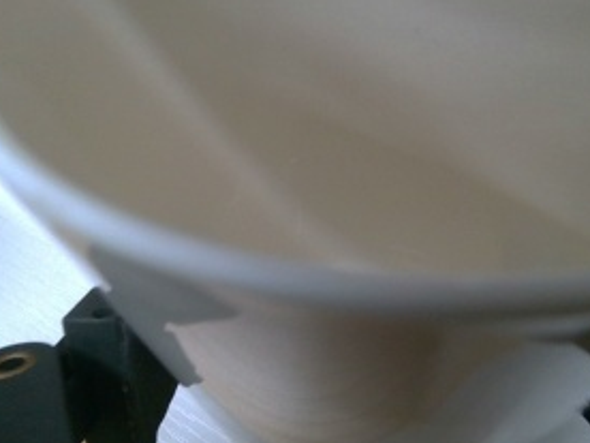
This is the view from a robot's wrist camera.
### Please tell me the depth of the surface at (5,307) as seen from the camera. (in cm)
approx. 12.9 cm

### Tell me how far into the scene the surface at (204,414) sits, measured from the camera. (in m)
approx. 0.091 m

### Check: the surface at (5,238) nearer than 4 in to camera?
no

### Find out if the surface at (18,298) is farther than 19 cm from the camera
no

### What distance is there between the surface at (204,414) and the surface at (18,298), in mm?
approx. 66 mm

